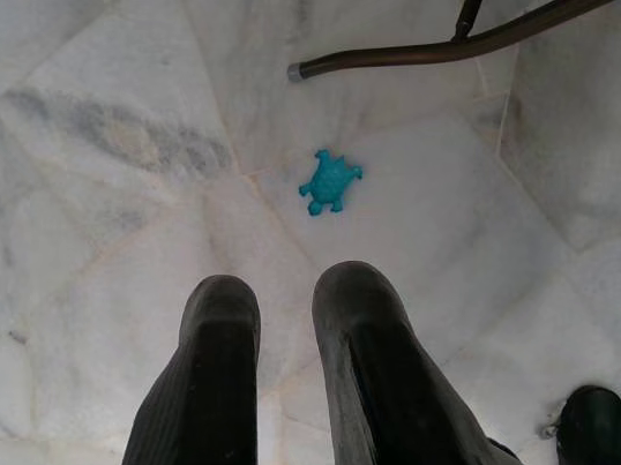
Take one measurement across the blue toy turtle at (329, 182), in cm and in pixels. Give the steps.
Actual size: about 9.4 cm
Edges: (313, 215), (343, 156)
Apparent size = sqrt((343 - 313)^2 + (215 - 156)^2) = 66 px
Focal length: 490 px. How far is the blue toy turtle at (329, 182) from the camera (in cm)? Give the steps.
Distance from the camera = focal length * actual size / apparent size = 490 * 9.4 / 66 = 69.8 cm
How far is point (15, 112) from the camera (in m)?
0.795
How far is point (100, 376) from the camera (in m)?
0.746
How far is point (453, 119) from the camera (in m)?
0.667
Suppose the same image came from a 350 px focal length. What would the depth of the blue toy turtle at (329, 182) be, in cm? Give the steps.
Distance from the camera = focal length * actual size / apparent size = 350 * 9.4 / 66 = 49.8 cm
